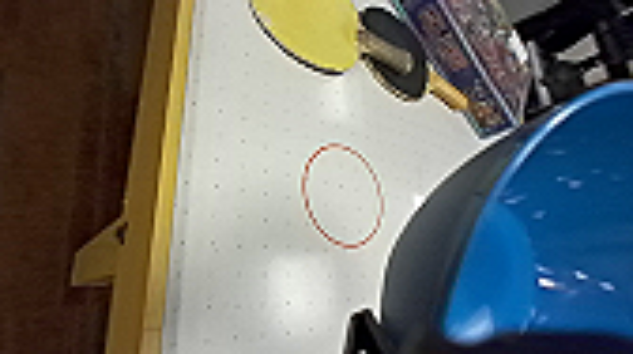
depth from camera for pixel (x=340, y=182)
Approximately 40.9 cm.
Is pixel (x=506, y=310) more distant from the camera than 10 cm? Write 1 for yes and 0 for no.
1
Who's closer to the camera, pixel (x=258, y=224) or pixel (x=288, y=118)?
Pixel (x=258, y=224) is closer to the camera.
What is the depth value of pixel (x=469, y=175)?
Close to 10.3 cm.
